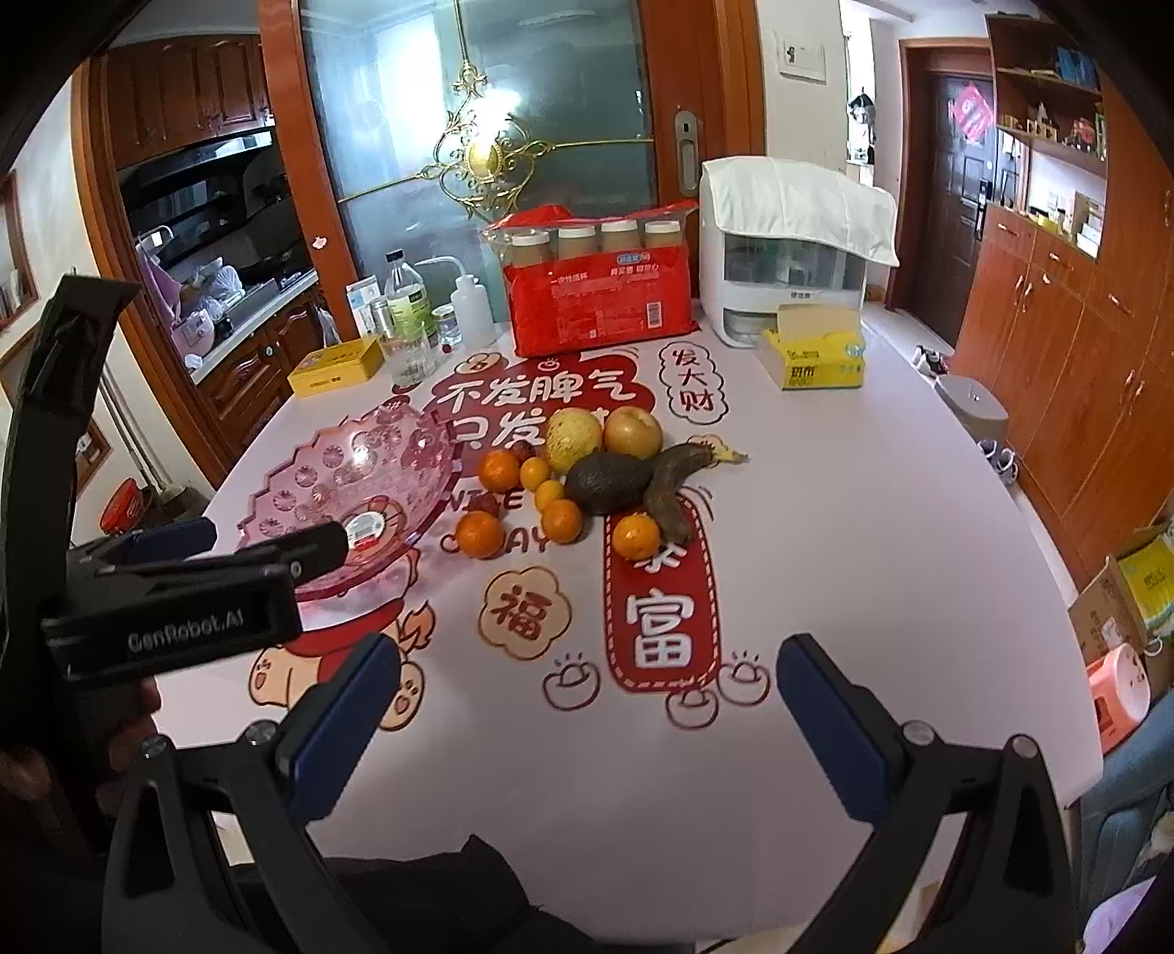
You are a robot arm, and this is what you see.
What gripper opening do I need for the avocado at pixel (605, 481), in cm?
Somewhere near 7.5 cm.
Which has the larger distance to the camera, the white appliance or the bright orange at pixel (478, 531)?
The more distant is the white appliance.
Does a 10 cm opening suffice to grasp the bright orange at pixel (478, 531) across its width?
Yes
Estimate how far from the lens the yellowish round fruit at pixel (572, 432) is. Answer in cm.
That's 44.5 cm.
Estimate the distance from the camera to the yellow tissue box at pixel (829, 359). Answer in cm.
Around 52.9 cm.
